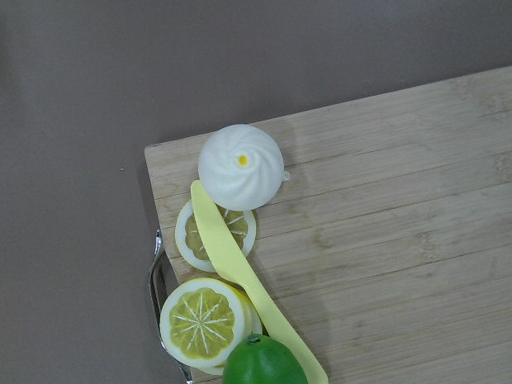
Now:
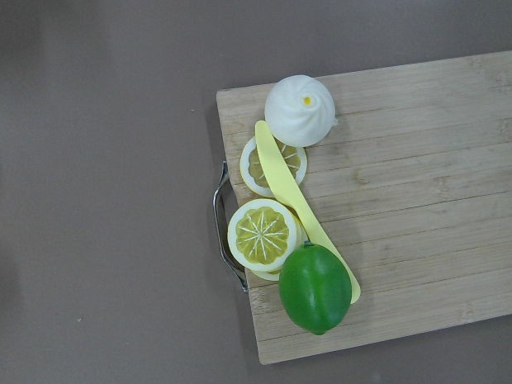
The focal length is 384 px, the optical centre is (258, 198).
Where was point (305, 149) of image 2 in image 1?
[252, 210]
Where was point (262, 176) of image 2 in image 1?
[201, 247]
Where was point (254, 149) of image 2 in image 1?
[191, 215]
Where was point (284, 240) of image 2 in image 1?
[230, 327]
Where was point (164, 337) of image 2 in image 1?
out of view
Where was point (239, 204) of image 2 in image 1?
[177, 282]
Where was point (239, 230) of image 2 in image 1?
[173, 319]
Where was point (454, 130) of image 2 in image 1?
[438, 173]
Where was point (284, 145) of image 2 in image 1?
[226, 209]
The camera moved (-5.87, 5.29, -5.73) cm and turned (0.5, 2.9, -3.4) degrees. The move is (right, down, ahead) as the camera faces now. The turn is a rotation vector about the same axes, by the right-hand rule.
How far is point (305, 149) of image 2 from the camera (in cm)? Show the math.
In image 1: (252, 210)
Lens distortion: small
With the camera's turn undone = (252, 210) rotated by (-0.5, -2.9, 3.4) degrees = (232, 212)
Parallax in x = 232 − 305 = -73 px
Pixels from centre = 232 − 258 = -26 px
Depth = (focal length × move right − pixels from centre × move ahead) / parallax = (384 × (-5.87) − (-26) × (-5.73)) / (-73) = (-2254.08 − 148.98) / (-73) = -2403.06 / (-73) = 32.9 cm
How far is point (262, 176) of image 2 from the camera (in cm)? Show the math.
In image 1: (201, 247)
Lens distortion: small
With the camera's turn undone = (201, 247) rotated by (-0.5, -2.9, 3.4) degrees = (178, 247)
Parallax in x = 178 − 262 = -84 px
Pixels from centre = 178 − 258 = -80 px
Depth = (focal length × move right − pixels from centre × move ahead) / parallax = (384 × (-5.87) − (-80) × (-5.73)) / (-84) = (-2254.08 − 458.4) / (-84) = -2712.48 / (-84) = 32.3 cm
